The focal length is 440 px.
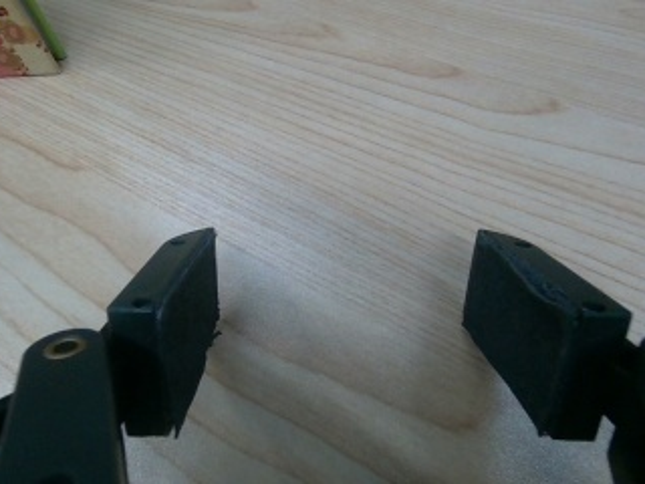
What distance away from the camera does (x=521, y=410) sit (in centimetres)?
9.9

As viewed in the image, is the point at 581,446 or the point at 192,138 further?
the point at 192,138

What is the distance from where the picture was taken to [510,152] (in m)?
0.135

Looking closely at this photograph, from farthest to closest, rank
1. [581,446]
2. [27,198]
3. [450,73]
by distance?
1. [450,73]
2. [27,198]
3. [581,446]

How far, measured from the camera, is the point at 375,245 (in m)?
0.119

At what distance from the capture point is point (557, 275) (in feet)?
0.239

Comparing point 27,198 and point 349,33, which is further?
point 349,33

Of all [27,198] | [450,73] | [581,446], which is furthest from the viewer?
[450,73]

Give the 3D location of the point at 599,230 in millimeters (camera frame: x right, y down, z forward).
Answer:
(74, -3, 122)

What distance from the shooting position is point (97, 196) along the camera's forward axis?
0.415ft

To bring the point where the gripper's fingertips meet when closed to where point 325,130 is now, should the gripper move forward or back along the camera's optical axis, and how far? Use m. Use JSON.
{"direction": "forward", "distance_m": 0.026}

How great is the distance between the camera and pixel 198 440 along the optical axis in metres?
0.095

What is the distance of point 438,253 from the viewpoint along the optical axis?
11.8 cm

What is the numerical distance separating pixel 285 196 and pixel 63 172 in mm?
70

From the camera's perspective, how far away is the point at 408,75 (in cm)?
15.1

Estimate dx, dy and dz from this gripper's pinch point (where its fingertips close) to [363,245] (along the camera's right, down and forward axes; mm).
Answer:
(8, -6, 6)

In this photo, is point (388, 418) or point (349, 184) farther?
point (349, 184)

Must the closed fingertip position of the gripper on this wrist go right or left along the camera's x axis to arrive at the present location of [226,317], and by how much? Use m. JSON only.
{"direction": "left", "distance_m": 0.027}

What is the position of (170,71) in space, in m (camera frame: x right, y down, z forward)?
(-0.054, -0.061, 0.153)

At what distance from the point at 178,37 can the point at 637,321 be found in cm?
17.1

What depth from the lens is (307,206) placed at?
0.410 feet

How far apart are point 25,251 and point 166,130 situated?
0.055m

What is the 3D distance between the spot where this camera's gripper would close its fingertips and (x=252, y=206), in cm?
3.1

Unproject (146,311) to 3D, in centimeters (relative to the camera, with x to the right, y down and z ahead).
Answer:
(-2.6, 1.0, 6.2)

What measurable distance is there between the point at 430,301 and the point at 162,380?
69mm

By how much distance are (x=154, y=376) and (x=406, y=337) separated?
0.202 ft

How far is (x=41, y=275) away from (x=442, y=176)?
11.5 cm
